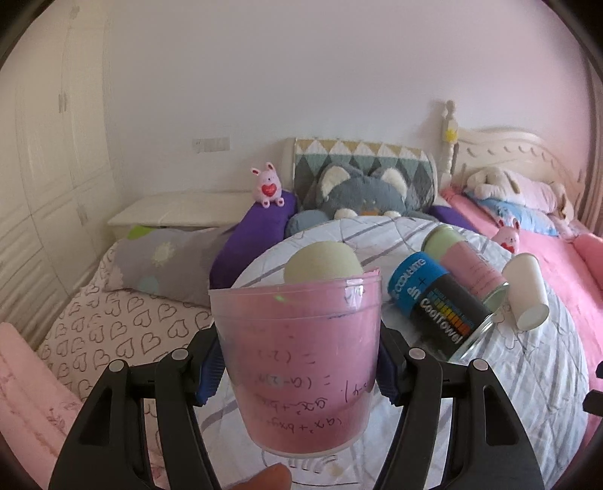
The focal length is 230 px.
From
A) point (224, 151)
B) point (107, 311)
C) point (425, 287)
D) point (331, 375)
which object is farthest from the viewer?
point (224, 151)

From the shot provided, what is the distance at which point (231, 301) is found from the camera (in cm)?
7.2

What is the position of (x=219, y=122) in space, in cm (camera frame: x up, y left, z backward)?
(69.6, 42.6, -110.9)

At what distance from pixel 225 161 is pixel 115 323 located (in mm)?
1017

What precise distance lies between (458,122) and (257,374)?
1.43m

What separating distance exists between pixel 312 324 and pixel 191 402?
1.87 inches

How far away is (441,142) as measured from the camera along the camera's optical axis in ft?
3.26

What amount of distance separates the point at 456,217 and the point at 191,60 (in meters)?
1.60

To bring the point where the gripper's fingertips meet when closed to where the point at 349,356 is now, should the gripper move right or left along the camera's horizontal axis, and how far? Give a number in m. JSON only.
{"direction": "right", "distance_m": 0.018}

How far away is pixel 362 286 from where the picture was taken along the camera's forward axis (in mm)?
73

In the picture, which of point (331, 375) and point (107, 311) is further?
point (107, 311)

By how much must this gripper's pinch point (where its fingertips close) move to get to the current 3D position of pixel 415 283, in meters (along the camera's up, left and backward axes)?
(-0.001, -0.116, -0.074)

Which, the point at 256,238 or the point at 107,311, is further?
the point at 107,311

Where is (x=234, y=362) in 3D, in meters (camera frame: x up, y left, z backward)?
(-0.041, 0.022, -0.074)

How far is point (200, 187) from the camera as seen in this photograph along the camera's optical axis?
133.6cm

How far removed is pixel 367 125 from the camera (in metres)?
1.02

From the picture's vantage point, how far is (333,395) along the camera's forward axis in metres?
0.07

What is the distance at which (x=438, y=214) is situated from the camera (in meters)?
0.85

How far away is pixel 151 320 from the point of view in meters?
0.72

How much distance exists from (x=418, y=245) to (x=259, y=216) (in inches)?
21.72

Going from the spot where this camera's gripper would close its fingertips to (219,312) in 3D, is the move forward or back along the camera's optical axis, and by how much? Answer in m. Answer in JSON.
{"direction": "back", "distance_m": 0.053}

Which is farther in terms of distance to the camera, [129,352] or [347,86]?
[347,86]

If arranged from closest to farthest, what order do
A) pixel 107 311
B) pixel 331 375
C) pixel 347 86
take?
pixel 331 375 < pixel 107 311 < pixel 347 86

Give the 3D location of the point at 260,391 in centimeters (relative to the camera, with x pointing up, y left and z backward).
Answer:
(-4.9, 1.2, -6.8)

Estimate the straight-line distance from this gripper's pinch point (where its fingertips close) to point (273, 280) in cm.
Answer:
15.6

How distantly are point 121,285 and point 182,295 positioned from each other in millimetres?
367

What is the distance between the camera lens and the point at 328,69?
0.90 meters
